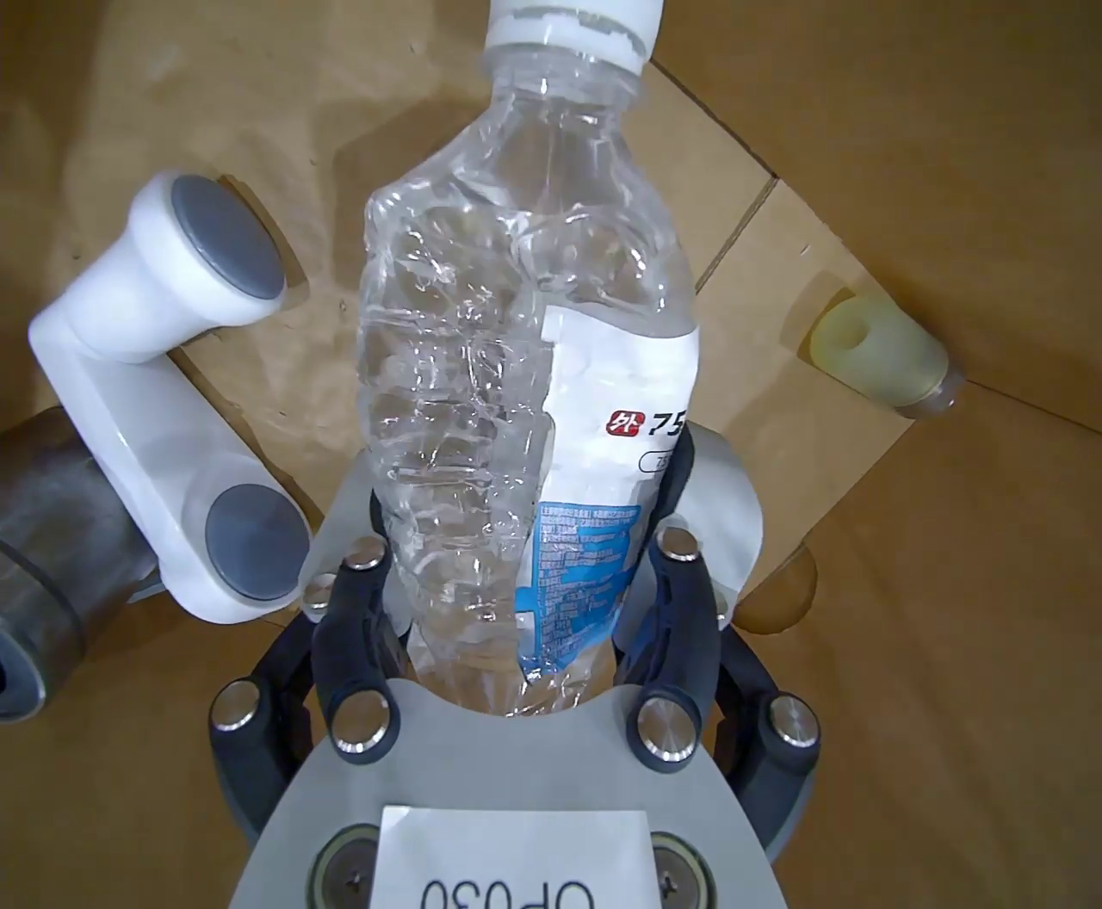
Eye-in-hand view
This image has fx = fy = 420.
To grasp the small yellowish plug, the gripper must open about 2.6 cm.
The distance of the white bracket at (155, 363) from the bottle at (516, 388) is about 9.2 cm.
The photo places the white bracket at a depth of 10.1 cm.
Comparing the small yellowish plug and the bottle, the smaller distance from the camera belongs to the bottle.
